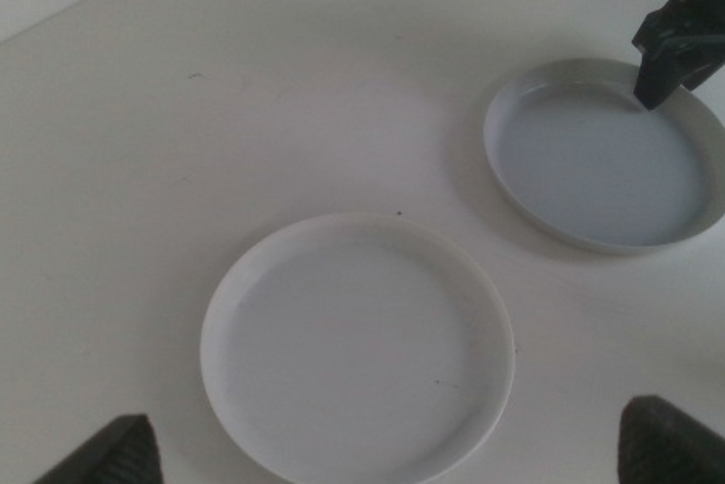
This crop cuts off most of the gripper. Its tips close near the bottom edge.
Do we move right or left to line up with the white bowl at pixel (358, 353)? The answer is left.
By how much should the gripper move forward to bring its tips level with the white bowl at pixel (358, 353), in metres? Still 0.327 metres.
